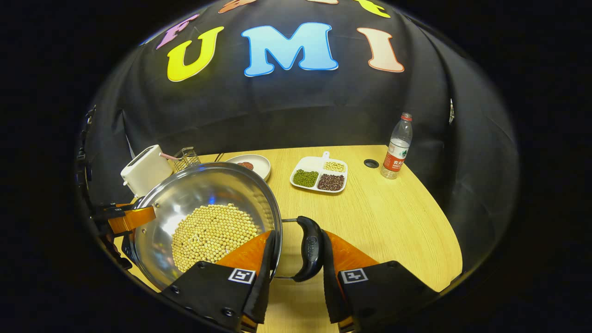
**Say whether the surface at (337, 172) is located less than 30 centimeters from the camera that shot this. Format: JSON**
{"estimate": false}

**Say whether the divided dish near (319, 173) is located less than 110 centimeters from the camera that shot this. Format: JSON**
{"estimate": true}

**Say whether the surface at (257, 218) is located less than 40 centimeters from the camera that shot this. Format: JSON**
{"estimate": true}

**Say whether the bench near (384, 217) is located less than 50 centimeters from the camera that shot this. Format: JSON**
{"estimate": true}

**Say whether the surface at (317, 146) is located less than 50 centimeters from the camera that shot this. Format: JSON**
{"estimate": false}

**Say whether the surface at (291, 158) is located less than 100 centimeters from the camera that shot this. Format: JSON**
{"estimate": true}

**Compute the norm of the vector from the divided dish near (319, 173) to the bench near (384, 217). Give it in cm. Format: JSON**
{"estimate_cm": 23.1}

